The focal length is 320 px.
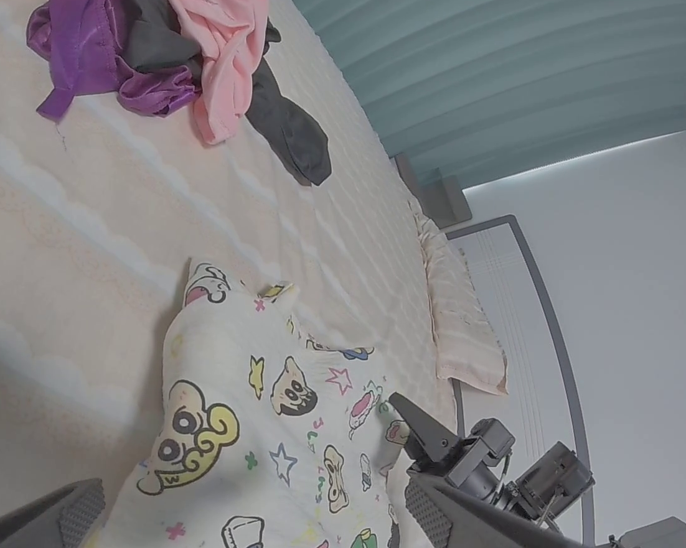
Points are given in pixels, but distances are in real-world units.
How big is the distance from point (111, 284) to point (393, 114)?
1661 mm

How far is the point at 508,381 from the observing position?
1.153m

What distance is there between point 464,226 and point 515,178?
44.7cm

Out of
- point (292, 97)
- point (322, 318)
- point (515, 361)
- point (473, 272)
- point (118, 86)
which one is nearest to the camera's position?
point (118, 86)

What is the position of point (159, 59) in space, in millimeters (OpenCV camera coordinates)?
(-107, -146, 170)

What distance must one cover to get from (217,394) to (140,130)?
0.602ft

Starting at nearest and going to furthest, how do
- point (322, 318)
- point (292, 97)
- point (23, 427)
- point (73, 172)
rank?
point (23, 427) < point (73, 172) < point (322, 318) < point (292, 97)

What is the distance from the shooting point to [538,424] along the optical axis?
3.313ft

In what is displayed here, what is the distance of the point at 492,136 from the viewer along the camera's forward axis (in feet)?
5.438

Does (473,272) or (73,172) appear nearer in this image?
(73,172)

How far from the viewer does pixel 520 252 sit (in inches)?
58.43

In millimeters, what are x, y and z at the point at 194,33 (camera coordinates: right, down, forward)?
(-94, -181, 194)

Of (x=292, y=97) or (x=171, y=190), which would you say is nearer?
(x=171, y=190)

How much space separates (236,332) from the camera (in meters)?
0.143

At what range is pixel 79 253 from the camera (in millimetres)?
121

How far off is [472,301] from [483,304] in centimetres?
15.2

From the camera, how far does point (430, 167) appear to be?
1.845m

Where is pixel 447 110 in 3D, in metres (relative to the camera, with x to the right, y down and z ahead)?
(0.530, -0.792, 1.541)

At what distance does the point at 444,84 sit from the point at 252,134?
1.448 metres

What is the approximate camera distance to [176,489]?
89mm

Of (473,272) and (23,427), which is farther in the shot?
(473,272)

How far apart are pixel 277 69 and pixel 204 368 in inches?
19.74

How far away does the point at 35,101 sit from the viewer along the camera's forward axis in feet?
0.379
